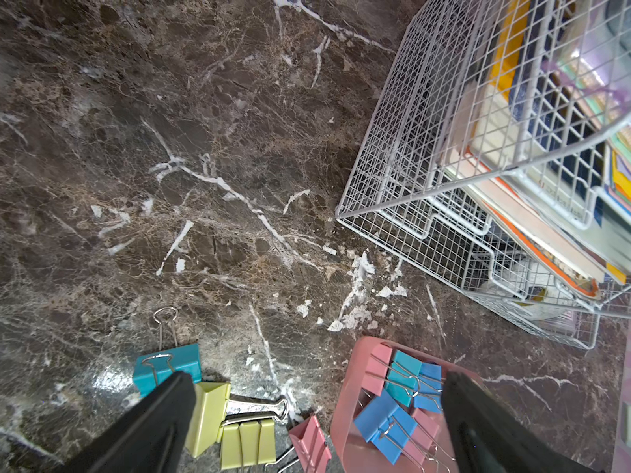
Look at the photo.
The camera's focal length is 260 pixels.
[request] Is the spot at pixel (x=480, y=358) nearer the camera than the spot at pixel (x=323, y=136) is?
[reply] No.
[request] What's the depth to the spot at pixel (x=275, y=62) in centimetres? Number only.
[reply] 30.4
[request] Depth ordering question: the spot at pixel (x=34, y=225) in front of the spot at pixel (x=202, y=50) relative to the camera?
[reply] Yes.
